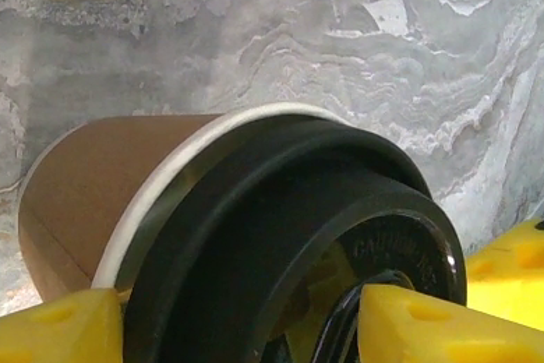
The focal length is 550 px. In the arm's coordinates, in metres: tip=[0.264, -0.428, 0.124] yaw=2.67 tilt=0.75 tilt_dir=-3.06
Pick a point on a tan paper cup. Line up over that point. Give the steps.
Tan paper cup: at (99, 194)
Where the gripper would land: (236, 317)
Gap right in the picture ≈ -0.003 m
Gap up in the picture ≈ 0.013 m
Picture right, in the arm's axes = (cos(yaw), sin(yaw)) = (cos(2.67), sin(2.67)) = (-0.891, 0.454)
Picture up, in the arm's axes = (-sin(yaw), cos(yaw)) = (-0.454, -0.891)
Move = gap right · picture right + gap up · picture up = -0.003 · (-0.891, 0.454) + 0.013 · (-0.454, -0.891) = (-0.003, -0.013) m
Target = tip + move = (0.264, -0.428) + (-0.003, -0.013) = (0.261, -0.441) m
Distance to move = √((-0.003)² + (-0.013)²) = 0.013 m
Lined up already (within 0.02 m)? 0.013 < 0.02, so yes
